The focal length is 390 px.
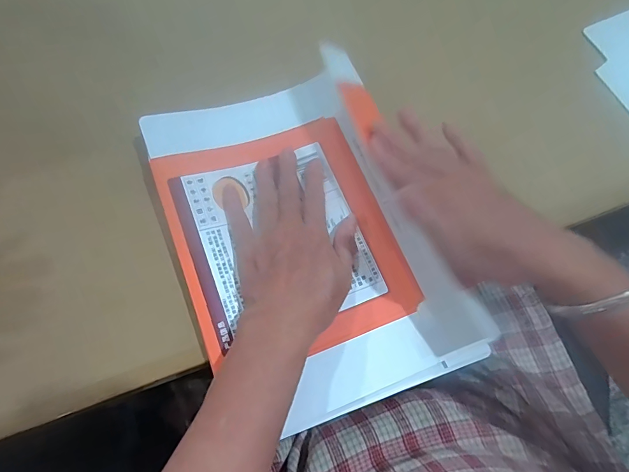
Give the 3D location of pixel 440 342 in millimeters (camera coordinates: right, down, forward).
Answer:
(103, 88, 329)

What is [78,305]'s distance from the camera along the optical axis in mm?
328

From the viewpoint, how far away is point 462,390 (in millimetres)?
418

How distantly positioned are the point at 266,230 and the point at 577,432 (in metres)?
0.346

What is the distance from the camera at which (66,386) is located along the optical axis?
302 millimetres

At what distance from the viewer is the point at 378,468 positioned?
358 millimetres

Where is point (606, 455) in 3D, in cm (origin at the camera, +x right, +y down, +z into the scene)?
(26.7, 20.1, 36.9)

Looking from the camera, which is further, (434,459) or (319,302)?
(434,459)

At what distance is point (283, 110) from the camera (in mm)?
399

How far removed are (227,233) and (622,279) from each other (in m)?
0.292

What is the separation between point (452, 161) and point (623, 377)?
0.653ft

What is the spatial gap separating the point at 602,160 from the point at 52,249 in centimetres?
57.3

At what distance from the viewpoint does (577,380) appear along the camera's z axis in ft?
1.345

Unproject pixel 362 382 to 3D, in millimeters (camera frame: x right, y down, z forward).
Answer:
(39, 119, 321)

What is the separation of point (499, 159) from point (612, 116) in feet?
0.398

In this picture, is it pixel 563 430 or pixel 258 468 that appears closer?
pixel 258 468

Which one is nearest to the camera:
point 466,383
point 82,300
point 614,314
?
point 614,314

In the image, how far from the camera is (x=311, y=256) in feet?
1.030

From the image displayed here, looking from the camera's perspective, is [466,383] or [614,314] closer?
[614,314]

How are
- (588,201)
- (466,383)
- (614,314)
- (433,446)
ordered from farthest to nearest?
1. (588,201)
2. (466,383)
3. (433,446)
4. (614,314)

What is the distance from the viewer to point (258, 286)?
0.990ft

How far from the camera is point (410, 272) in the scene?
345 millimetres

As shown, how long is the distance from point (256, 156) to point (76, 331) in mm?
217
